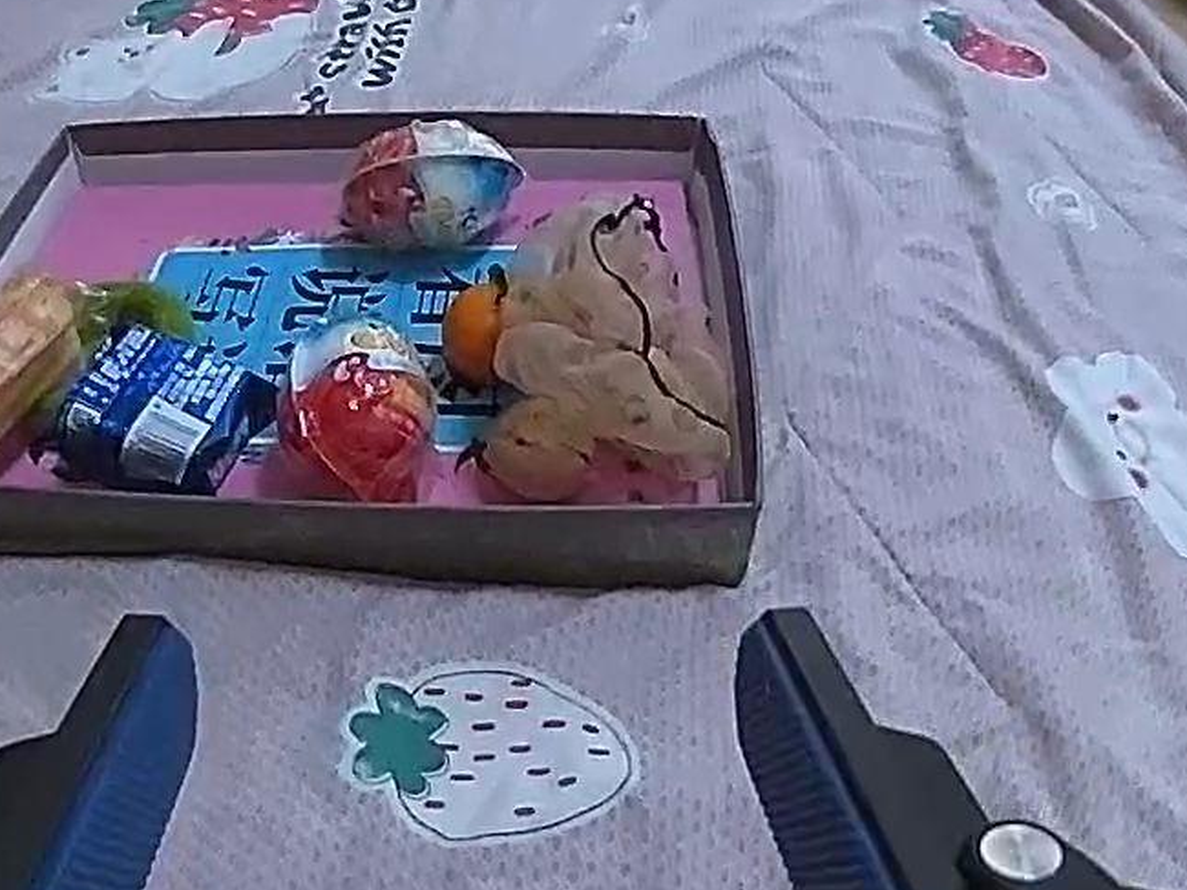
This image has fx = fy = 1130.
Prompt: Is a finger opening of 10 centimeters too small for the blue snack pack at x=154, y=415? Return JSON.
Response: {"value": false}

Prompt: To get the tray at x=214, y=209 to the blue snack pack, which way does it have to go in the frame: down or up? Return JSON.
Response: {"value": "down"}

Prompt: To be horizontally centred in the wrist-camera photo, does the blue snack pack need to move right or left? Return JSON.
Response: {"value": "right"}

Prompt: Determine whether the tray at x=214, y=209 must move left or right to become horizontally centred in the image. Return JSON.
Response: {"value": "right"}

